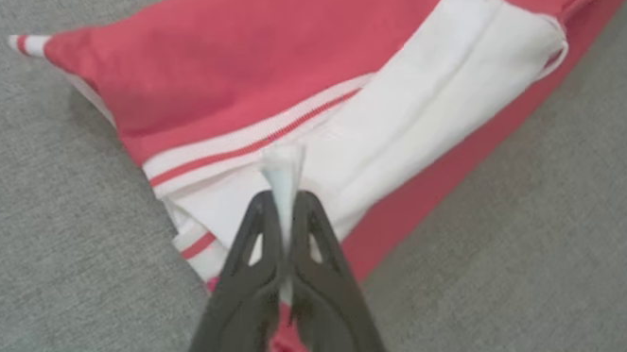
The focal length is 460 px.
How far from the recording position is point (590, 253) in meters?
0.222

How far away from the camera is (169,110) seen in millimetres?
161

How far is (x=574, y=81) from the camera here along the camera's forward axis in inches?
10.41

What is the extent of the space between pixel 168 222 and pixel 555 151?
19.0cm

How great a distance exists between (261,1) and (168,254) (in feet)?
0.341

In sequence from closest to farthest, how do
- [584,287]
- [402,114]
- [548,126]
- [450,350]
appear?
[402,114]
[450,350]
[584,287]
[548,126]

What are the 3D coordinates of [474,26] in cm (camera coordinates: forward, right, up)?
(14.6, 5.0, 4.7)

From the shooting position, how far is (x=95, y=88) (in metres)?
0.149

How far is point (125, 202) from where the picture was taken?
166mm

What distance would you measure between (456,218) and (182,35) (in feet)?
0.443

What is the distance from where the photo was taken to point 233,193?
6.11 inches

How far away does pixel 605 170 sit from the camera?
0.806ft

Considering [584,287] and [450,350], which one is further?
[584,287]

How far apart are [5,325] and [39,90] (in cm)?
9.1

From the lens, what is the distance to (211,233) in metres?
0.149

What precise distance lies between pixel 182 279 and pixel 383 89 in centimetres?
9.4

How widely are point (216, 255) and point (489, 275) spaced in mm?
118

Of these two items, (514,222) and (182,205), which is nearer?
(182,205)

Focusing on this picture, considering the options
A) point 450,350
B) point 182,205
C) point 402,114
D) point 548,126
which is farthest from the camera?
point 548,126

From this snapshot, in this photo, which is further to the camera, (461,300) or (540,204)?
(540,204)

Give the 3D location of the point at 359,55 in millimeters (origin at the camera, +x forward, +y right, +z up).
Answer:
(193, 19, 50)

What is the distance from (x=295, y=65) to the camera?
0.183 m

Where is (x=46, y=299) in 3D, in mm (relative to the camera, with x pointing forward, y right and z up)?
(146, -88, -41)
